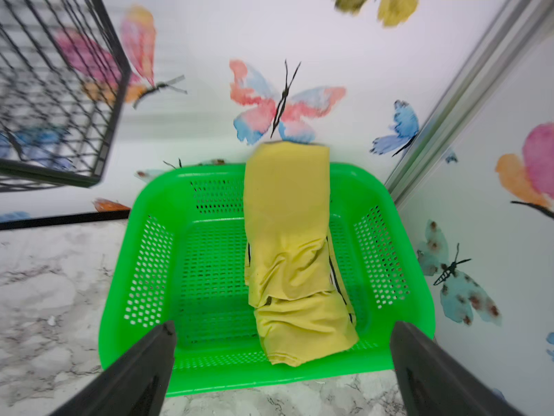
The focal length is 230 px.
Relative to the camera, the spot at <61, 290> sits at a depth of 337 mm.
Given the spot at <433, 359> and the spot at <225, 277>, the farther one from the lens is the spot at <225, 277>.
Of the spot at <208, 152> and the spot at <536, 170>, nearest the camera position is the spot at <536, 170>.
The depth of the spot at <238, 268> is 370 mm.
Measured from the camera, the spot at <305, 132> is 347 mm away.
A straight line from the spot at <238, 268> to the spot at <61, 290> would be 258 mm long.
Going straight from the spot at <433, 359> to the spot at <305, 132> covers 312 mm.
